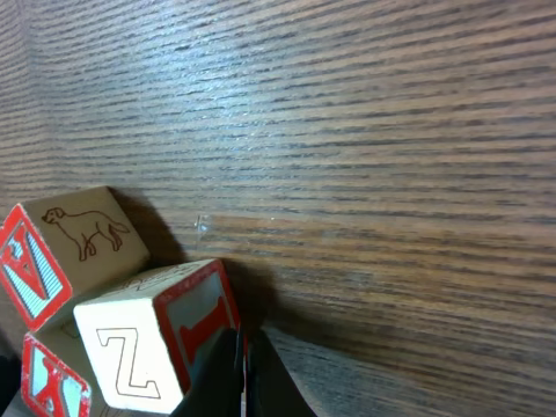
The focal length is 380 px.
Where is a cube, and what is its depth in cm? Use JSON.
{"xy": [151, 323], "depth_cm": 8.4}
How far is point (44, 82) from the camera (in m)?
0.130
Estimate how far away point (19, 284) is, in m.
0.109
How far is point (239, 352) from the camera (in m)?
0.081
